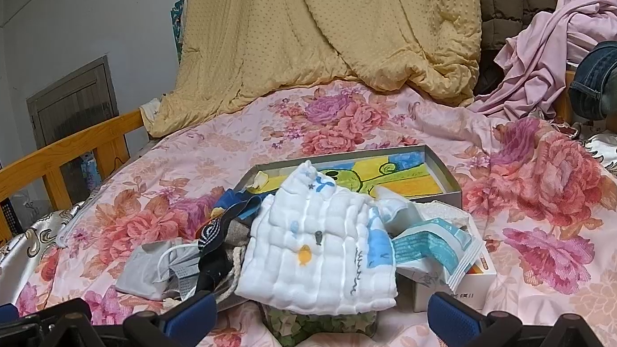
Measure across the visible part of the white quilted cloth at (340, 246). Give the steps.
Real size ~ 11.9 cm
Endpoints: (251, 225), (395, 260)
Apparent size = sqrt((395 - 251)**2 + (260 - 225)**2) = 148 px
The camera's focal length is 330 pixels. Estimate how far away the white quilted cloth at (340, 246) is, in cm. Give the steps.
Depth = focal length * real size / apparent size = 330 * 11.9 / 148 = 26.5 cm
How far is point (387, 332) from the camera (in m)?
0.272
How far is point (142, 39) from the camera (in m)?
1.347
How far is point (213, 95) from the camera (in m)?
1.051
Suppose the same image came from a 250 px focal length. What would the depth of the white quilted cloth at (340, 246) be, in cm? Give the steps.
Depth = focal length * real size / apparent size = 250 * 11.9 / 148 = 20.1 cm
